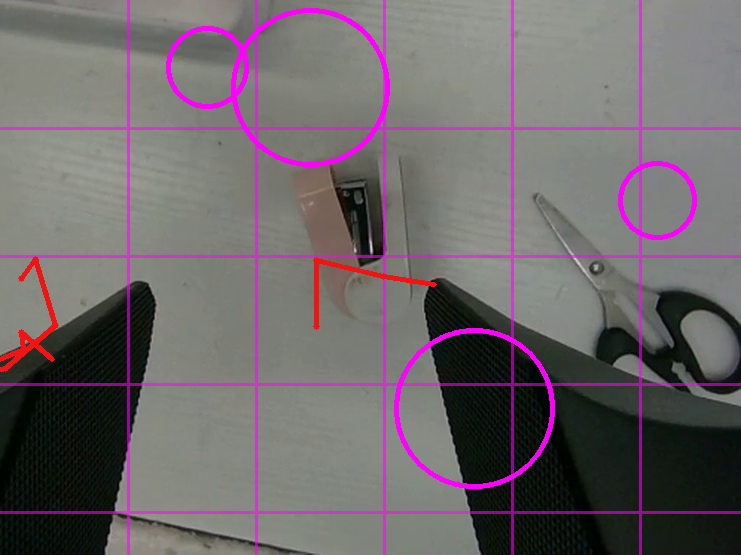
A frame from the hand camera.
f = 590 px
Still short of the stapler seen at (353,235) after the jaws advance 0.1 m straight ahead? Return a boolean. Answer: false
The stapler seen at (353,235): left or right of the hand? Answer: Aligning the TCP with the stapler seen at (353,235) requires a shift to the right.
